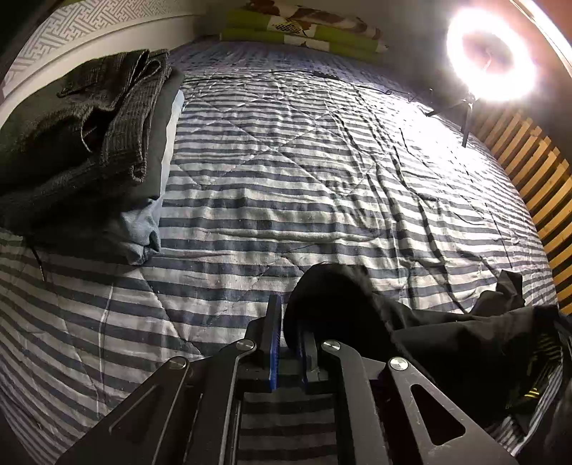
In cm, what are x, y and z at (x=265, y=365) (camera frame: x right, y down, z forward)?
(-0.8, 4.4, 7.0)

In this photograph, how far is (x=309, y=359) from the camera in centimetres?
7.7

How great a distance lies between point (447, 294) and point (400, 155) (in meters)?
0.230

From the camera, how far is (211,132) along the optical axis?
0.266m

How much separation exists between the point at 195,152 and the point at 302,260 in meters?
0.188

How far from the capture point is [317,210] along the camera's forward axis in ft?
0.722

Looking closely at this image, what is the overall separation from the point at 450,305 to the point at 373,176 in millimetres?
187

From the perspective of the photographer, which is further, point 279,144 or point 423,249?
point 279,144

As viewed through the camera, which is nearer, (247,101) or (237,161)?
(237,161)

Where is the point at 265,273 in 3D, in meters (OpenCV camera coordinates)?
(-0.019, 0.025, 0.179)

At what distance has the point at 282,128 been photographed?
0.952ft

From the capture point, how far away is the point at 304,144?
0.275 m

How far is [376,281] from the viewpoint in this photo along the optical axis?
0.625ft

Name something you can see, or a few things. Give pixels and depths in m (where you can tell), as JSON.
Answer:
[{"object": "blue-and-white striped quilt", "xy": [304, 171], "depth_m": 0.247}, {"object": "ring light", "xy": [490, 60]}, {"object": "black garment", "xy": [446, 343]}, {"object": "wooden slatted wall", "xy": [536, 178]}]

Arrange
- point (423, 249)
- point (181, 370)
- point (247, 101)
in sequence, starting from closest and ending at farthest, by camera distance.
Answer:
point (181, 370) → point (423, 249) → point (247, 101)

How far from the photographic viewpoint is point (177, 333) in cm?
14.4

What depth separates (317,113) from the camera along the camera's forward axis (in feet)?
1.094

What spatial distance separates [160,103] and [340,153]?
9.11 inches
